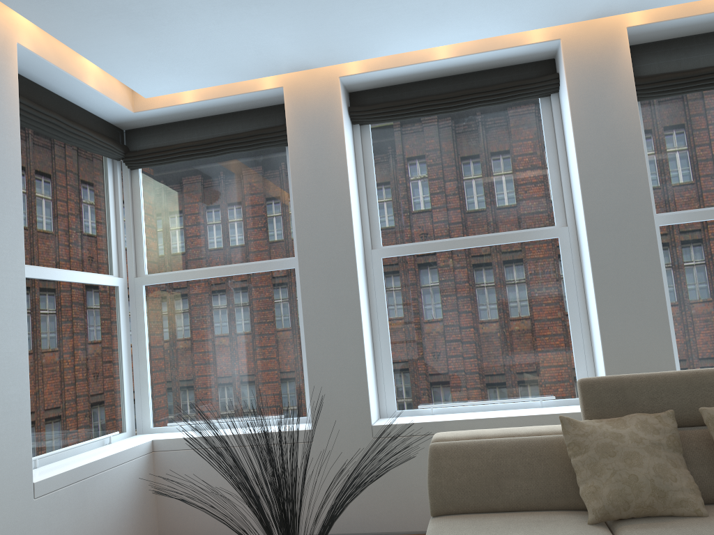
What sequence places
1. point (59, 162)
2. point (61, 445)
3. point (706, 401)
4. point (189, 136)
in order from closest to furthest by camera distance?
1. point (706, 401)
2. point (61, 445)
3. point (59, 162)
4. point (189, 136)

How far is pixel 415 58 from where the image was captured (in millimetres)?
4095

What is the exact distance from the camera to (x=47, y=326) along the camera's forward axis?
3811 mm

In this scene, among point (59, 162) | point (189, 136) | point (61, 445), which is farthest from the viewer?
point (189, 136)

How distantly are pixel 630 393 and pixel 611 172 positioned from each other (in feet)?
4.82

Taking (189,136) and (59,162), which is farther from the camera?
(189,136)

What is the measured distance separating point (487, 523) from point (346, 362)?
1548 millimetres

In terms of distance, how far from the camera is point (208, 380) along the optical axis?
14.9 ft

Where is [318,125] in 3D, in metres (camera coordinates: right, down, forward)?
(-0.26, -0.97, 4.19)

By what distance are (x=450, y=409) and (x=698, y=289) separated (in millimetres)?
1770

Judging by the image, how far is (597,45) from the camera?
3.87m

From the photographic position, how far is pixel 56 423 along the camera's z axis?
3.78m

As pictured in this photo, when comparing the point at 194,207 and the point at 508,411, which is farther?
the point at 194,207

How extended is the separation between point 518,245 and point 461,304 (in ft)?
1.82

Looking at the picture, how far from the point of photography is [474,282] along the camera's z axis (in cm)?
423

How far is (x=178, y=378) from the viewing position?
4589 millimetres

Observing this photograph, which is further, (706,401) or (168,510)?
(168,510)

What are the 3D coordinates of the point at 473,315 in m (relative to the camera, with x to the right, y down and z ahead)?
(0.80, 0.33, 4.21)

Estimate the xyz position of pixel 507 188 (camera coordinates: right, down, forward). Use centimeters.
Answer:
(104, -55, 428)

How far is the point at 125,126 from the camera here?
4.72 m

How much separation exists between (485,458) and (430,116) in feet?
8.11

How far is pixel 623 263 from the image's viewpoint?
3735 millimetres

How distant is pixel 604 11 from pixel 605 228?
127 centimetres
